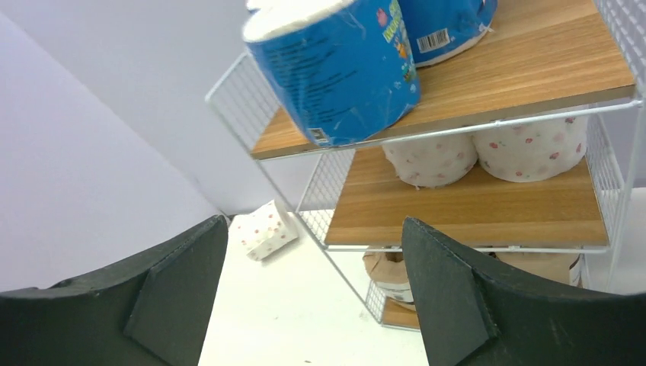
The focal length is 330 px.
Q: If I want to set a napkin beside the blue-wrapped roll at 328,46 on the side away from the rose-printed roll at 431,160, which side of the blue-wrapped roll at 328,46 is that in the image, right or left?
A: Left.
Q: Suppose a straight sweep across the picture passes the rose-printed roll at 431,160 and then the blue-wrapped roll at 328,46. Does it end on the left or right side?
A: Left.
